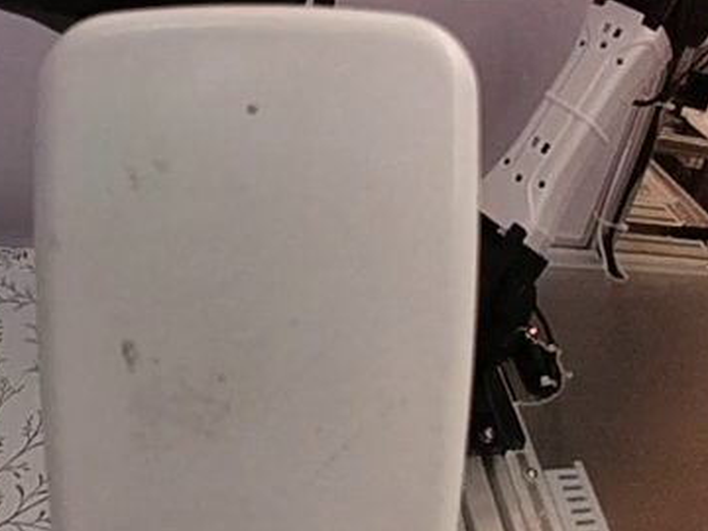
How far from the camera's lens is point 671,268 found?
798 millimetres

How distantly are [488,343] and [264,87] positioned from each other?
462 mm

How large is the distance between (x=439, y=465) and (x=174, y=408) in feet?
0.108

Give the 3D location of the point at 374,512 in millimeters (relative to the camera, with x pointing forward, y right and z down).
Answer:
(79, 3, 30)

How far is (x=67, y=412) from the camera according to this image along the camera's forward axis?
0.073m

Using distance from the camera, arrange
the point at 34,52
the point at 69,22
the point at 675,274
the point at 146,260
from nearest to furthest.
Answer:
the point at 146,260 → the point at 69,22 → the point at 34,52 → the point at 675,274

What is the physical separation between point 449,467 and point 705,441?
0.587 m

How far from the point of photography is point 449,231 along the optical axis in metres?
0.078

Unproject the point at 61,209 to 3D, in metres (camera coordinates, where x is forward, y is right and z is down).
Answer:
(0.071, -0.033, -0.006)

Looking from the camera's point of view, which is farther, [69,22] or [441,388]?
[69,22]

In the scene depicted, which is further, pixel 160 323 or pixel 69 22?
pixel 69 22

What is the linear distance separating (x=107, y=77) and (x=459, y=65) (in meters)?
0.041

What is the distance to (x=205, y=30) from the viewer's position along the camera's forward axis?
0.234 ft

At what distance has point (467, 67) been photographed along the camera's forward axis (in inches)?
3.04

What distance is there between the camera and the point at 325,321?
0.250 ft

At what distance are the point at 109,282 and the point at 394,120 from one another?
0.123 feet

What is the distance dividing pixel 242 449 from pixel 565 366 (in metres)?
0.581

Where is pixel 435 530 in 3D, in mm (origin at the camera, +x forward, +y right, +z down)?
(80, 11, 33)

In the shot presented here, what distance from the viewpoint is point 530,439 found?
20.78 inches

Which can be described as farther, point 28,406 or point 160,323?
point 28,406

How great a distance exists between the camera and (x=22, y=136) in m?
0.603

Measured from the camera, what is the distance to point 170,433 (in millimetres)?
75

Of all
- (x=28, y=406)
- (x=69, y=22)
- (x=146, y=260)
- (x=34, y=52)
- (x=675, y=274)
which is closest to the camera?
(x=146, y=260)
